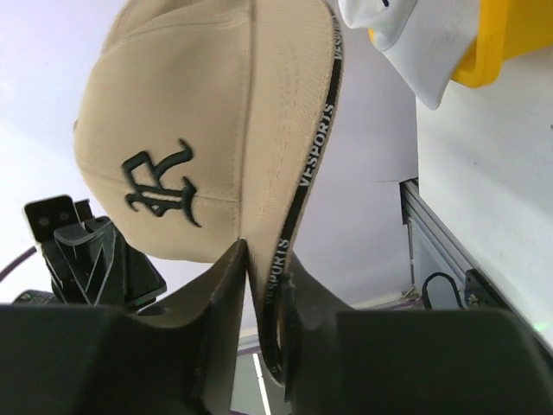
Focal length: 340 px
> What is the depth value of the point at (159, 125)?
about 16.1 cm
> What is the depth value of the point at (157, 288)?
about 28.8 cm
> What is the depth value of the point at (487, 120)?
about 33.2 cm
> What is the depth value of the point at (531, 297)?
about 33.5 cm
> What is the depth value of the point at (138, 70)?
about 15.8 cm
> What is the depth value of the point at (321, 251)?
about 69.8 cm
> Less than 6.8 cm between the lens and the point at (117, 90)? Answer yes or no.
no
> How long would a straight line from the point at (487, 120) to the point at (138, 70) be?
about 32.6 cm
